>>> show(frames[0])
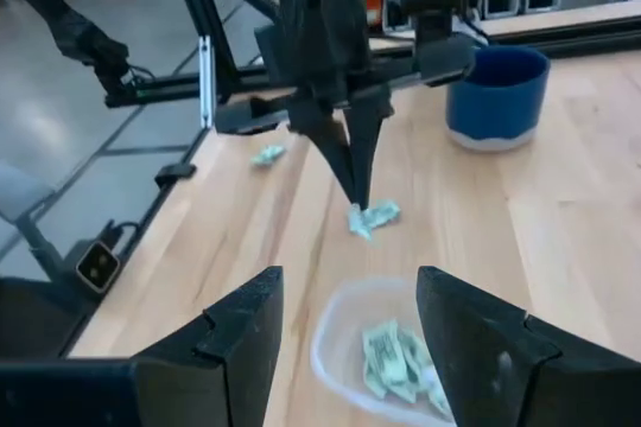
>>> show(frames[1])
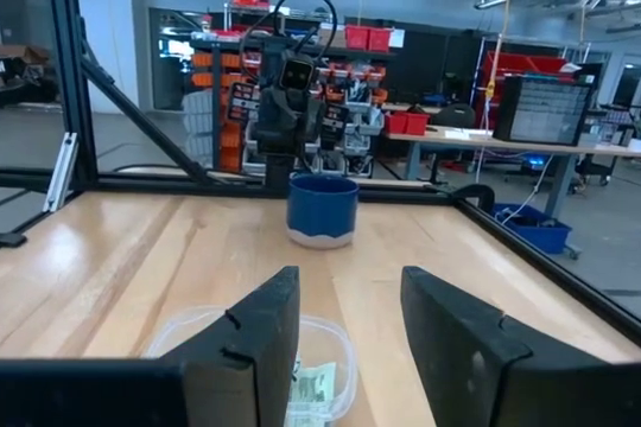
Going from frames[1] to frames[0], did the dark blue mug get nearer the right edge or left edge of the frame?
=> right edge
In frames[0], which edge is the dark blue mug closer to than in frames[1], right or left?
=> right
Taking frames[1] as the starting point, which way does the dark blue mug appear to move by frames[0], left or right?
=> right
